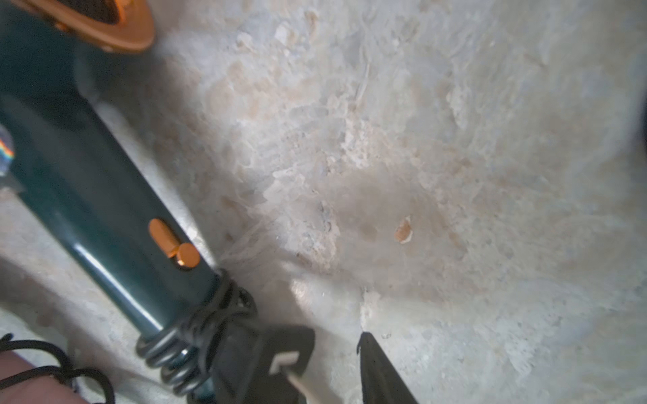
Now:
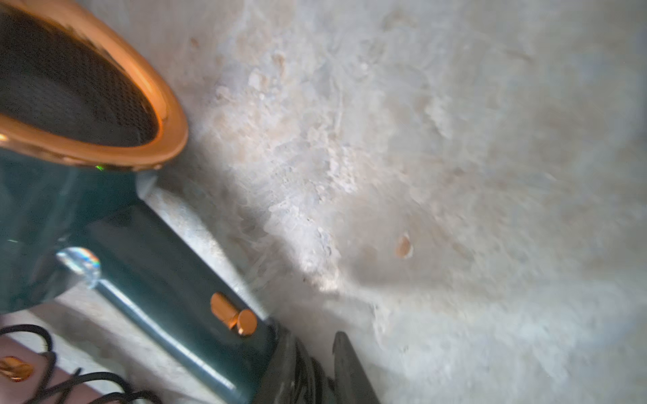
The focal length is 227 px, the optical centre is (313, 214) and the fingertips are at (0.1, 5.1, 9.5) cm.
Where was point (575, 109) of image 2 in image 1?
[574, 121]
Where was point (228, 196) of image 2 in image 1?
[231, 154]
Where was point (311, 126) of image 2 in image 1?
[333, 93]
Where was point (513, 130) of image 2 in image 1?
[520, 130]
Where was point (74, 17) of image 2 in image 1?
out of view
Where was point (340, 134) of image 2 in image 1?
[360, 107]
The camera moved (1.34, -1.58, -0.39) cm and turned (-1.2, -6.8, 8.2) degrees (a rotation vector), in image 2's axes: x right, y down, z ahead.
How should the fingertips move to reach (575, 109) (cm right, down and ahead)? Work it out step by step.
In image 1: (574, 121)
Lens distortion: small
With the camera's turn undone = (574, 121) rotated by (1.2, 6.8, -8.2) degrees = (630, 55)
Disparity in x = 630 − 575 = 55 px
Pixels from centre = 630 − 313 = 317 px
Depth = (focal length × move right − pixels from centre × move ahead) ÷ disparity = (227 × 1.34 − 317 × (-0.39)) ÷ 55 = (304.18 − (-123.63)) ÷ 55 = 427.81 ÷ 55 = 7.8 cm
Right of the camera ≈ 9.0 cm
Down from the camera ≈ -3.4 cm
From the fingertips = (right, down, depth) − fingertips = (9.0, -3.4, 7.8) − (0.1, 5.1, 9.5) = (8.9, -8.5, -1.7) cm
Between the fingers? no
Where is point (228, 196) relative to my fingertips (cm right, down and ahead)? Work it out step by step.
In image 1: (231, 154)
Lens distortion: small
With the camera's turn undone = (231, 154) rotated by (1.2, 6.8, -8.2) degrees = (252, 161)
Disparity in y = 161 − 196 = -35 px
Pixels from centre = 161 − 214 = -53 px
Depth = (focal length × move down − pixels from centre × move ahead) ÷ disparity = (227 × (-1.58) − (-53) × (-0.39)) ÷ (-35) = (-358.66 − 20.67) ÷ (-35) = -379.33 ÷ (-35) = 10.8 cm
Right of the camera = (x − centre x) × depth ÷ focal length = (228 − 313) × 10.8 ÷ 227 = -4.0 cm
Down from the camera = (y − centre y) × depth ÷ focal length = (196 − 214) × 10.8 ÷ 227 = -0.9 cm
From the fingertips = (right, down, depth) − fingertips = (-4.0, -0.9, 10.8) − (0.1, 5.1, 9.5) = (-4.1, -6.0, 1.3) cm
Between the fingers? no
